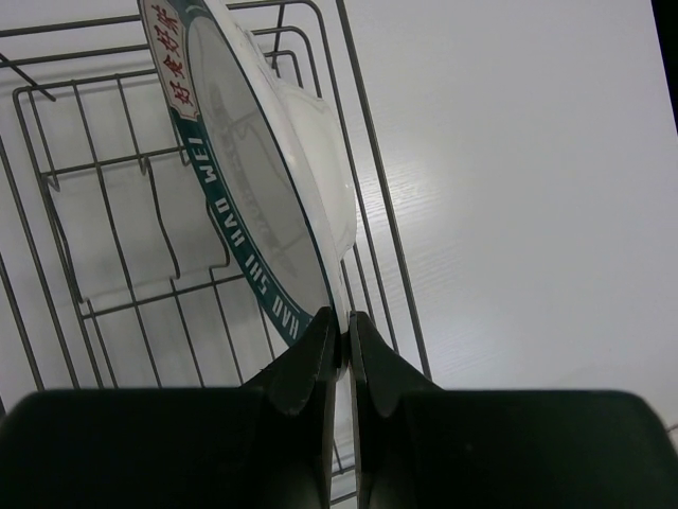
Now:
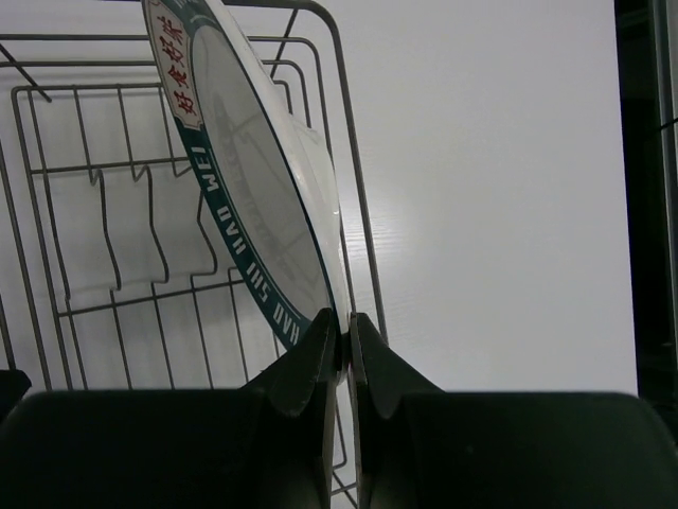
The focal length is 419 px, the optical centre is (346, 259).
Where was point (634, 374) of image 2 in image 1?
out of view
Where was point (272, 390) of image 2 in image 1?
on the gripper
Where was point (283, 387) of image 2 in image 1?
on the gripper
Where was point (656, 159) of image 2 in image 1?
out of view
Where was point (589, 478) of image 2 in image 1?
on the gripper
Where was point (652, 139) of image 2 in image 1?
out of view
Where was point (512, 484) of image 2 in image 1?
on the gripper
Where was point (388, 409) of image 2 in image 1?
on the gripper
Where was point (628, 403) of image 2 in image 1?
on the gripper
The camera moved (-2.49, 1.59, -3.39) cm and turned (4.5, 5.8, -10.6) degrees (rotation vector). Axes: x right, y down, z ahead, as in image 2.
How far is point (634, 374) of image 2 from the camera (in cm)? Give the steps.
Match in image 1: out of view, so can't triangulate
Depth by eye ≈ 55.3 cm
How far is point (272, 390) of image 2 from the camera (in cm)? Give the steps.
Match in image 1: it moves with the camera, so can't triangulate
Depth by eye ≈ 7.9 cm
